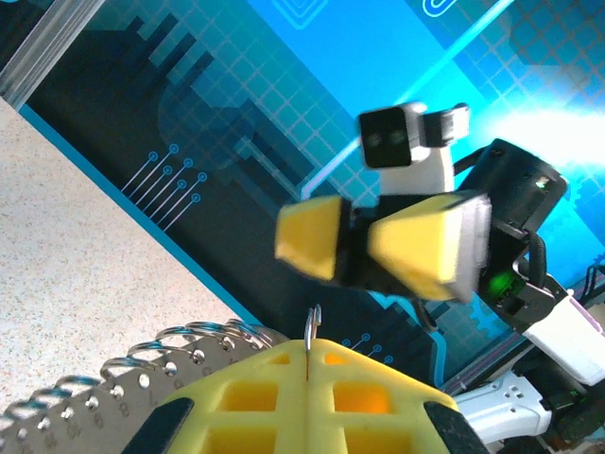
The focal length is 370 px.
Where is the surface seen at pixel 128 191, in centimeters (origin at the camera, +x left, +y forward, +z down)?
(33.8, 70.9, -6.7)

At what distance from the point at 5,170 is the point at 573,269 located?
982 mm

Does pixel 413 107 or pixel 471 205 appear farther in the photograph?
pixel 413 107

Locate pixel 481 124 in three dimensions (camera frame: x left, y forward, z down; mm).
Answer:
(-322, 657, -183)

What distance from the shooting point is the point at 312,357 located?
0.261ft

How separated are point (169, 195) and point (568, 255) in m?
0.789

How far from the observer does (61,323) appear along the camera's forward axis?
394mm

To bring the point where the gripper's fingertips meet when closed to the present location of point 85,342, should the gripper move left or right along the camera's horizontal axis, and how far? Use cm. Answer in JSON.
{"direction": "left", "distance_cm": 24.0}

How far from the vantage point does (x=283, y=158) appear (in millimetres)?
685

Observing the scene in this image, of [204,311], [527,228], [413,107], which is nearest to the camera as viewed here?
[413,107]

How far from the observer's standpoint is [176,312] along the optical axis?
1.836ft

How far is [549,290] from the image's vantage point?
30.9 centimetres

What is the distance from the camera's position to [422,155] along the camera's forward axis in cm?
23.9

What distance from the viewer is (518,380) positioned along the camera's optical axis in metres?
0.450

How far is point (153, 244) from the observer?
648mm

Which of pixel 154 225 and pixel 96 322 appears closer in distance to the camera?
pixel 96 322

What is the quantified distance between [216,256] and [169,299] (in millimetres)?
180

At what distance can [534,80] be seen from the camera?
63.6 cm

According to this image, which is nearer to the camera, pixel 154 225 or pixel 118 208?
pixel 118 208

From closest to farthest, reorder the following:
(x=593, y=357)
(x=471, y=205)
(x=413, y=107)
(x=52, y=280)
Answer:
(x=471, y=205), (x=413, y=107), (x=593, y=357), (x=52, y=280)

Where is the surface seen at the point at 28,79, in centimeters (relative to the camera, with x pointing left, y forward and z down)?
(48.5, 64.5, -25.9)

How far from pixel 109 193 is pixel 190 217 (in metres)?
0.150

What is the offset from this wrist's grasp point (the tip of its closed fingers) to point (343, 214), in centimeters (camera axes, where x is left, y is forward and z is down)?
(-2.7, 16.3, -4.3)

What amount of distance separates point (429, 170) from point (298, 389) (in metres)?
0.207

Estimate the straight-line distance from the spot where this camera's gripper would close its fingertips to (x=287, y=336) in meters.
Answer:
0.708

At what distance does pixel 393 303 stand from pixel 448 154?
1.799 feet

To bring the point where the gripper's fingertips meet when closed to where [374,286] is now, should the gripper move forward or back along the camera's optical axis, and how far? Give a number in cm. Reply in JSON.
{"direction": "forward", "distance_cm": 16.0}
